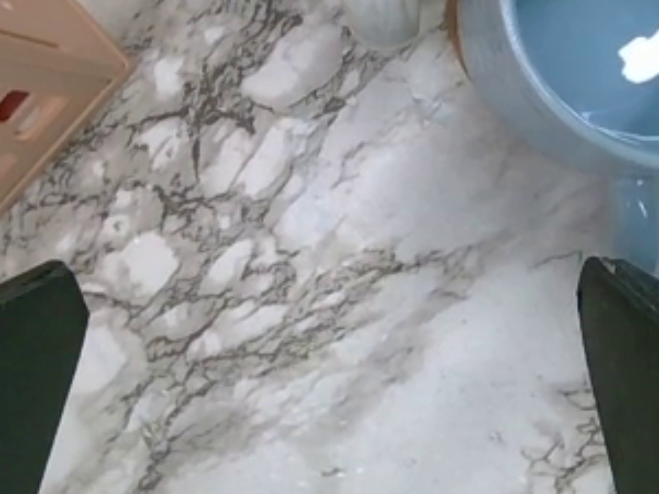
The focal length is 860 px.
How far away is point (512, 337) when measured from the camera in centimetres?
29.3

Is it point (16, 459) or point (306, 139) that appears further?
point (306, 139)

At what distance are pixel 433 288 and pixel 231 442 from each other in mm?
93

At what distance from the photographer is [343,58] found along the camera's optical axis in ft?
0.981

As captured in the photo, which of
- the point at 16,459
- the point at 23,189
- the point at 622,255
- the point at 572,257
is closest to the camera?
the point at 16,459

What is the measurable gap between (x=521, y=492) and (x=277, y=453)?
86 mm

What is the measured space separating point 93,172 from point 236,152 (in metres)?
0.057

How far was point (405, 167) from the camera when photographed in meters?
0.297

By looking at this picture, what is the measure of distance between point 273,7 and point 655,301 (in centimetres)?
21.8

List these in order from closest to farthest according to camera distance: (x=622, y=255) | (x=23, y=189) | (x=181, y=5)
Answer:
(x=622, y=255), (x=181, y=5), (x=23, y=189)

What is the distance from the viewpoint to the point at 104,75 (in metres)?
0.303

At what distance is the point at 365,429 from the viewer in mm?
308

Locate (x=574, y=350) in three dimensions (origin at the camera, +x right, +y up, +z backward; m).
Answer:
(0.082, -0.034, -0.289)

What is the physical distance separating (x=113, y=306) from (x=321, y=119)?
0.105 metres

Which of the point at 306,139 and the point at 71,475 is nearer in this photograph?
the point at 306,139

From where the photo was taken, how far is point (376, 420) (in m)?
0.307

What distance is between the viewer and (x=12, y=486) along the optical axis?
0.125m

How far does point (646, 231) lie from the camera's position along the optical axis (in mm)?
238

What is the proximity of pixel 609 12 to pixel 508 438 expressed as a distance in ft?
0.478

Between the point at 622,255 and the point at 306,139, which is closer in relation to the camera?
the point at 622,255

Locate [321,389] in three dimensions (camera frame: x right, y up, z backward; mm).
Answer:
(-2, -50, -311)

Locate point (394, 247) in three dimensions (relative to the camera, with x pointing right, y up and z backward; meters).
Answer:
(0.023, 0.000, -0.300)

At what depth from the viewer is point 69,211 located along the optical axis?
32.9cm
